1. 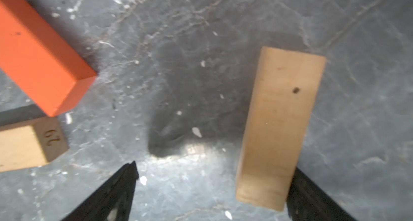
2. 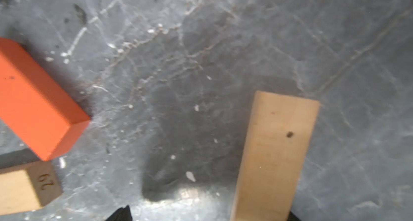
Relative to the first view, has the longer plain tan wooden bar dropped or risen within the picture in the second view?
Dropped.
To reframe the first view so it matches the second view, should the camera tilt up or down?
Up.
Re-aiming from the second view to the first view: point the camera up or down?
Down.
